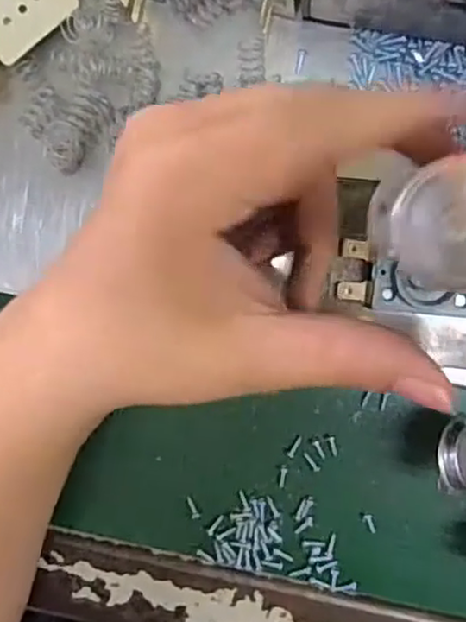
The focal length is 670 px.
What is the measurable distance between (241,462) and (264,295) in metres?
0.13

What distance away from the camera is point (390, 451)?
28.8 centimetres

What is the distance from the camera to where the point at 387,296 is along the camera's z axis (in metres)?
0.23

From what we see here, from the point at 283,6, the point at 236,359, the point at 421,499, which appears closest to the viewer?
the point at 236,359

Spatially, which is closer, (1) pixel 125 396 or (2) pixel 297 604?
(1) pixel 125 396

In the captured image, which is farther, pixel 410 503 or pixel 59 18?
pixel 410 503

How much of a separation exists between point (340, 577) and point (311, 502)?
3.6cm

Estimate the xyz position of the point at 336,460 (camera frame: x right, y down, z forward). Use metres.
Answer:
(0.045, 0.065, 0.290)

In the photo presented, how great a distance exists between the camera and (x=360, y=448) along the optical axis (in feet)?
0.95

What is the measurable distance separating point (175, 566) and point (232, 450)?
58 millimetres

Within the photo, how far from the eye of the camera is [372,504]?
11.44 inches

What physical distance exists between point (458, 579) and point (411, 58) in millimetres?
219

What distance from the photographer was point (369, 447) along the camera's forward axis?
28.9 centimetres

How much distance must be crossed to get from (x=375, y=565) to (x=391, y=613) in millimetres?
23

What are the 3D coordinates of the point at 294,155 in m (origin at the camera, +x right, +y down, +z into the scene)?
(0.015, -0.038, 0.166)

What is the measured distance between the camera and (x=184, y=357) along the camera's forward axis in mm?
193

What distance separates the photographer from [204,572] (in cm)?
29.8

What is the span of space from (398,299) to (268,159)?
0.279ft

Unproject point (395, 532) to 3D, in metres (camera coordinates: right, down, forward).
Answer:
(0.071, 0.096, 0.291)

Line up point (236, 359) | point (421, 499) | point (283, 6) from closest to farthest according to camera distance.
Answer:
1. point (236, 359)
2. point (283, 6)
3. point (421, 499)

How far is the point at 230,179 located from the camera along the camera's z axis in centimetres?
16.6

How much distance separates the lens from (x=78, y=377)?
0.21m

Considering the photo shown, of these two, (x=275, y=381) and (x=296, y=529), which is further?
(x=296, y=529)
